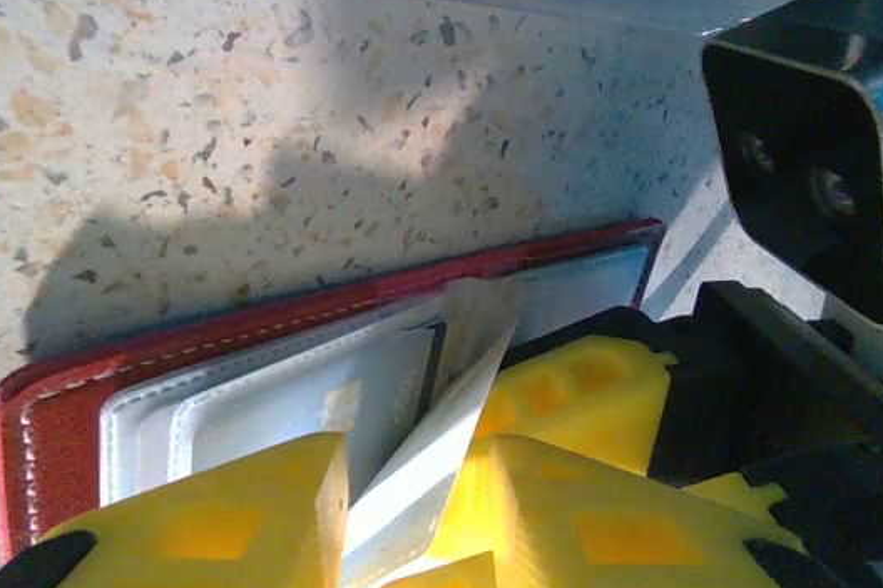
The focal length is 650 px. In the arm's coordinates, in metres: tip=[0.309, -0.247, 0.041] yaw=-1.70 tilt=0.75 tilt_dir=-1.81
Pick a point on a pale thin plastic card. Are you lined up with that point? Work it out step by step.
Pale thin plastic card: pixel (447, 376)
Going straight down, the gripper lands at: (330, 389)
Gap right in the image ≈ 0.027 m
Gap up in the image ≈ -0.015 m
Image right, in the arm's axes = (cos(yaw), sin(yaw)) = (cos(-1.70), sin(-1.70)) = (-0.129, -0.992)
Image up, in the arm's axes = (-sin(yaw), cos(yaw)) = (0.992, -0.129)
Move = gap right * image right + gap up * image up = 0.027 * (-0.129, -0.992) + (-0.015) * (0.992, -0.129) = (-0.018, -0.025) m
New position = tip + move = (0.309, -0.247) + (-0.018, -0.025) = (0.291, -0.272) m
Distance to move = sqrt((-0.018)^2 + (-0.025)^2) = 0.031 m
Lined up (within 0.02 m)? 0.031 >= 0.02, so no
